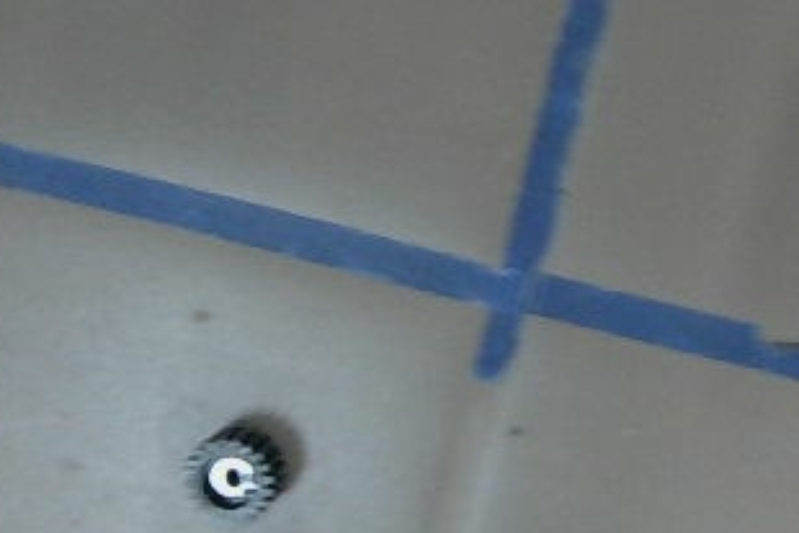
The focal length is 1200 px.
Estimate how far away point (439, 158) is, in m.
0.267
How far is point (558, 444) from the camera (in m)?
0.277
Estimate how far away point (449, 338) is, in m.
0.275
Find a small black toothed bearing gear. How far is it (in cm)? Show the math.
Location: (235, 469)
Edge pixels: (207, 439), (273, 504)
Span in the image = sqrt((273 - 207)^2 + (504 - 439)^2) = 93 px
Actual span ≈ 2.2 cm
Distance = focal length * actual span / span in the image = 1200 * 2.2 / 93 = 28.4 cm
